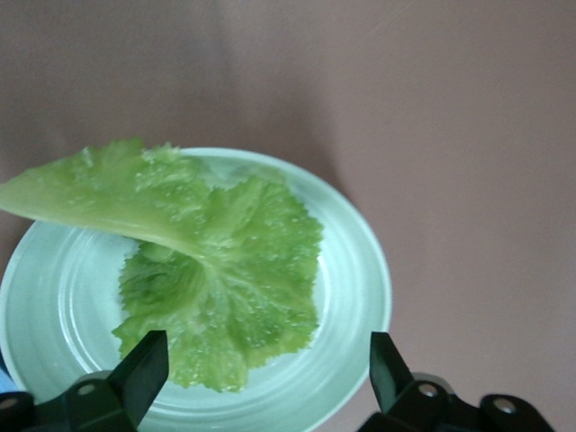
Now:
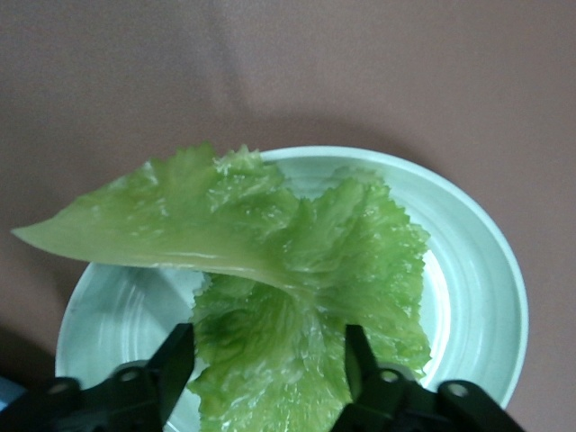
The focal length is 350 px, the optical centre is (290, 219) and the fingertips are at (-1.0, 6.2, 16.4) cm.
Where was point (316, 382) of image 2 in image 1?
[221, 337]
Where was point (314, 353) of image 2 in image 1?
[220, 313]
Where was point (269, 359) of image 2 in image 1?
[180, 312]
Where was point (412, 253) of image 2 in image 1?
[309, 240]
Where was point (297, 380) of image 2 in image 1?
[202, 332]
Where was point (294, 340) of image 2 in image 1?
[201, 299]
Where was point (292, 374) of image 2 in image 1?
[196, 326]
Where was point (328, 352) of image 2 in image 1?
[233, 314]
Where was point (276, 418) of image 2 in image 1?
[187, 365]
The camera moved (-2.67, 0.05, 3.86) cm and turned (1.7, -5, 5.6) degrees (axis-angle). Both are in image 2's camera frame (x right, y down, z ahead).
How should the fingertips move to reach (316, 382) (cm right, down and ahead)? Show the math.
Same point in image 1: (221, 337)
Lens distortion: small
Without the rotation = (221, 337) rotated by (-1.7, 5, -5.6) degrees = (264, 352)
Shift in x = 264 - 316 = -52 px
Pixels from centre = 264 - 290 = -26 px
Depth = (focal length * move right - pixels from centre * move ahead) / shift = (350 * (-2.67) - (-26) * 3.86) / (-52) = (-934.5 - (-100.36)) / (-52) = -834.14 / (-52) = 16.0 cm
Right of the camera = (x - centre x) * depth / focal length = (316 - 290) * 16.0 / 350 = 1.2 cm
Down from the camera = (y - centre y) * depth / focal length = (382 - 219) * 16.0 / 350 = 7.5 cm
Offset = (right, down, depth) - fingertips = (1.2, 7.5, 16.0) - (-1.0, 6.2, 16.4) = (2.2, 1.3, -0.4) cm
Between the fingers? maybe
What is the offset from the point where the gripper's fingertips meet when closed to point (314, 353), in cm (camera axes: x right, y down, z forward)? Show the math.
Same point in image 1: (220, 313)
Lens distortion: small
Without the rotation = (220, 313) rotated by (-1.7, 5, -5.6) degrees = (261, 328)
Shift in x = 261 - 314 = -53 px
Pixels from centre = 261 - 290 = -29 px
Depth = (focal length * move right - pixels from centre * move ahead) / shift = (350 * (-2.67) - (-29) * 3.86) / (-53) = (-934.5 - (-111.94)) / (-53) = -822.56 / (-53) = 15.5 cm
Right of the camera = (x - centre x) * depth / focal length = (314 - 290) * 15.5 / 350 = 1.1 cm
Down from the camera = (y - centre y) * depth / focal length = (353 - 219) * 15.5 / 350 = 5.9 cm
Offset = (right, down, depth) - fingertips = (1.1, 5.9, 15.5) - (-1.0, 6.2, 16.4) = (2.1, -0.3, -0.9) cm
Between the fingers? maybe
